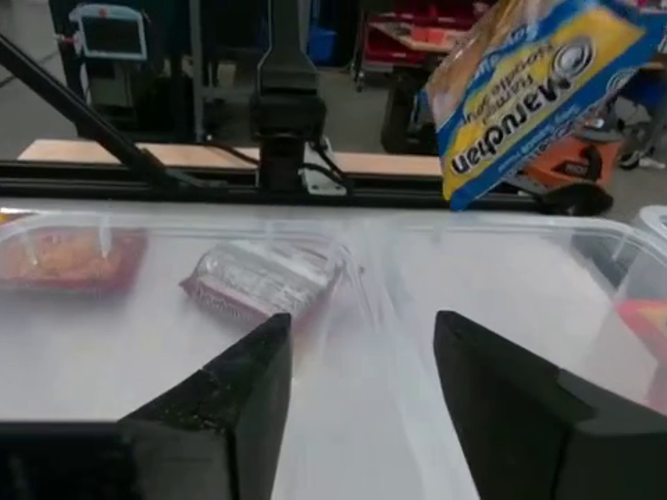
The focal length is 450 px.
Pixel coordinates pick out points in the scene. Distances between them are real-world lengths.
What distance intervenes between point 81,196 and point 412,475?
460 millimetres

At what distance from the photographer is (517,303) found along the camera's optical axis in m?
0.304

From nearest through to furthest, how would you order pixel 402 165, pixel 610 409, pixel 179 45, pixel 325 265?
pixel 610 409, pixel 325 265, pixel 402 165, pixel 179 45

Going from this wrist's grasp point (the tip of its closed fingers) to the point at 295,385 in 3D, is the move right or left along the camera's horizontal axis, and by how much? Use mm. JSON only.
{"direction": "left", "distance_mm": 36}

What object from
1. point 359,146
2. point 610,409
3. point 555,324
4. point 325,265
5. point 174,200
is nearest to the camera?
point 610,409

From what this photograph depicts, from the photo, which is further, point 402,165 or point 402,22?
point 402,22

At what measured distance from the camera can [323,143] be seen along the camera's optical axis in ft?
2.164

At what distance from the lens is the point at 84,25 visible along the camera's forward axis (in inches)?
83.30

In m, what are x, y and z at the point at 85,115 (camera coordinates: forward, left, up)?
(0.461, 0.261, 0.141)

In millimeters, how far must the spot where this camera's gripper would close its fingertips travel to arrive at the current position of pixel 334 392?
242

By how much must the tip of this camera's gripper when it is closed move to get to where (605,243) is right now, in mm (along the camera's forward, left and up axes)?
(179, -165, 23)

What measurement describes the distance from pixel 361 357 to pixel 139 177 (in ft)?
1.109

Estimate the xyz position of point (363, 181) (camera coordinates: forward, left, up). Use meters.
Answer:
(0.600, -0.039, 0.091)

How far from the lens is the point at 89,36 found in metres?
2.148

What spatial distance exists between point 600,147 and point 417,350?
242.4 cm

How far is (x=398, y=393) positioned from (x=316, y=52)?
3770 mm

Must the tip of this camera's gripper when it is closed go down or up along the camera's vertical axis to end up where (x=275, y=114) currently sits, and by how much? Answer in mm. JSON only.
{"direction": "up", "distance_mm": 168}

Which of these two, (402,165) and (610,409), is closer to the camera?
(610,409)

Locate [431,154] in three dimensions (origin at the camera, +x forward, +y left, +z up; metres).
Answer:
(2.866, -0.618, 0.602)

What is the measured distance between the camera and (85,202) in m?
0.508

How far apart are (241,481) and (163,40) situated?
2.680 metres

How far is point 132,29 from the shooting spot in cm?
210.9

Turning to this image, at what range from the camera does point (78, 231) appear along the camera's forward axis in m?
0.218

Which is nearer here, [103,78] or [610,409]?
[610,409]

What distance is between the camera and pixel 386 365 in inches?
14.33

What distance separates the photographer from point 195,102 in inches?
100.72

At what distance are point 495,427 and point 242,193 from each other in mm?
489
